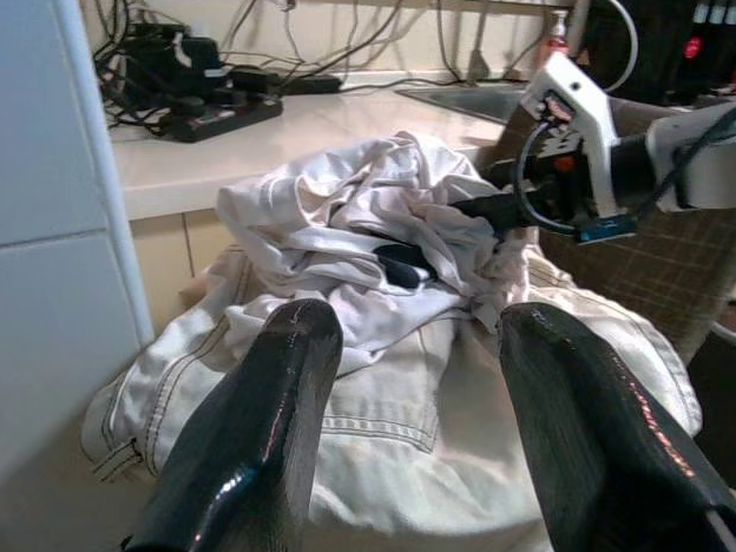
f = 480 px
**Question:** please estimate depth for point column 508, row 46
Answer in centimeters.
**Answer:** 118.2

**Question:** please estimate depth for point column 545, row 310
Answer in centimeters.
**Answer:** 9.2

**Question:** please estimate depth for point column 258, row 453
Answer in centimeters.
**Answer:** 5.8

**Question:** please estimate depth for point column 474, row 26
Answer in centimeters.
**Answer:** 112.1

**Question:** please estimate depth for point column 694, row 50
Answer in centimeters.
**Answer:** 93.5

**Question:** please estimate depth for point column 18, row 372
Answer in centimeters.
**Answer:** 27.8

